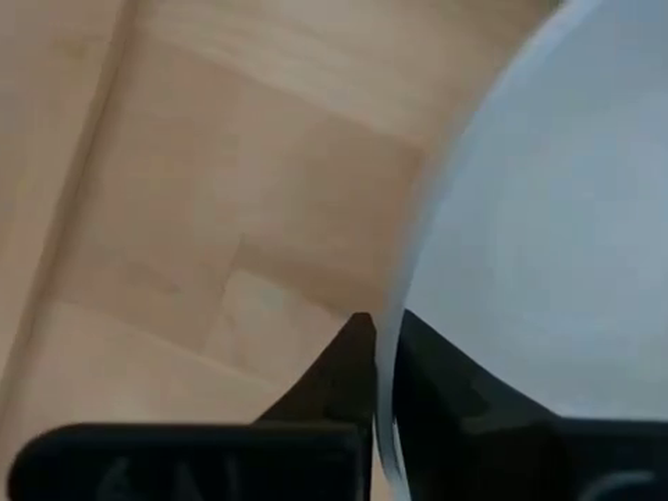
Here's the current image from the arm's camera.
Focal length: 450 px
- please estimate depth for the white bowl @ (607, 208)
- Around 4.9 in.
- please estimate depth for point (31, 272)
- Around 5.8 in.
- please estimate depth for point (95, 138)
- Around 5.5 in.
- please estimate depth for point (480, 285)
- Around 4.8 in.
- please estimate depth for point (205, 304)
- Around 5.9 in.
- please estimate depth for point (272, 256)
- Around 5.8 in.
